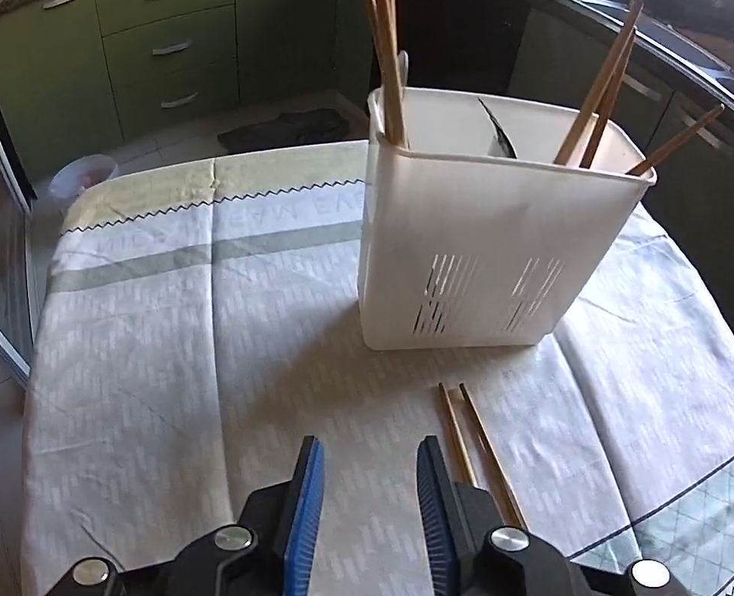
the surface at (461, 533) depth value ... 78 mm
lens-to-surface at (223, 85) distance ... 1582 mm
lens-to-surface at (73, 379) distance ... 272 mm
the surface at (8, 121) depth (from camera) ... 1147 mm
